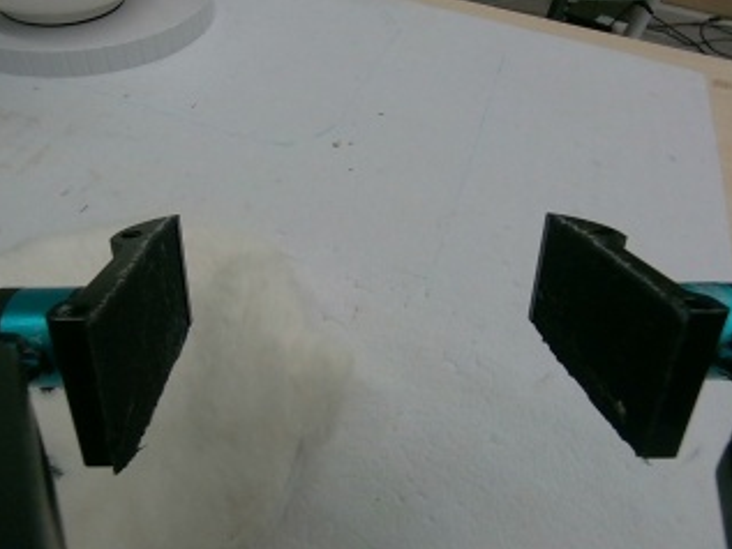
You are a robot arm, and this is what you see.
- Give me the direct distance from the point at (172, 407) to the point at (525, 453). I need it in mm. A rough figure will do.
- 109 millimetres
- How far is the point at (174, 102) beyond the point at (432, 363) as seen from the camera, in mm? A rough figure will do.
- 83 millimetres
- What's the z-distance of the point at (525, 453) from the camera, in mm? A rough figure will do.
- 156 millimetres
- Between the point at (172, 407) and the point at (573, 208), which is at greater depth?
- the point at (573, 208)
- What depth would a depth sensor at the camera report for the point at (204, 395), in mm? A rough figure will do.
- 155 millimetres
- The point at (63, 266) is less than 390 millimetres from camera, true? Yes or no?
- yes
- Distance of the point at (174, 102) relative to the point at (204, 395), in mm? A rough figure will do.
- 171 millimetres
